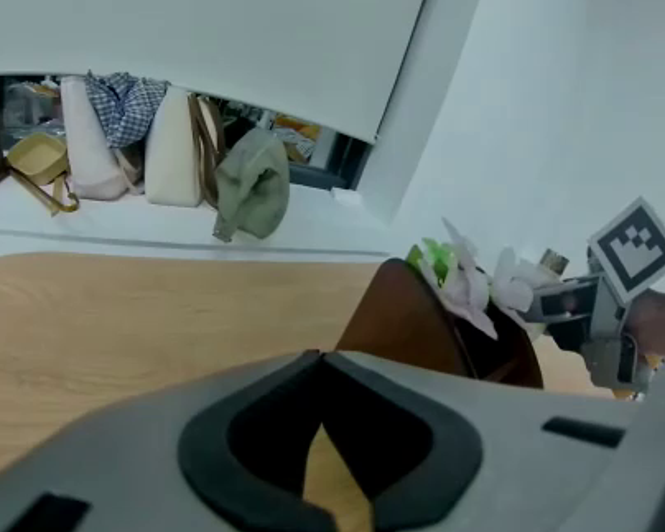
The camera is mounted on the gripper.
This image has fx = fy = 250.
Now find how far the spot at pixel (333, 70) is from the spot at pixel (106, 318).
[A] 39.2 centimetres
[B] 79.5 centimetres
B

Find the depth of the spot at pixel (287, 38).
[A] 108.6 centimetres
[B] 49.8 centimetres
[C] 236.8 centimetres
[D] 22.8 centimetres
B

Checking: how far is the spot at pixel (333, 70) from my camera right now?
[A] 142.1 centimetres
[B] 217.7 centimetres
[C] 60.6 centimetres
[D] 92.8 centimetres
C

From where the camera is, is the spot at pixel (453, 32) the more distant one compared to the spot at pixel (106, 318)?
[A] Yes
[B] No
A

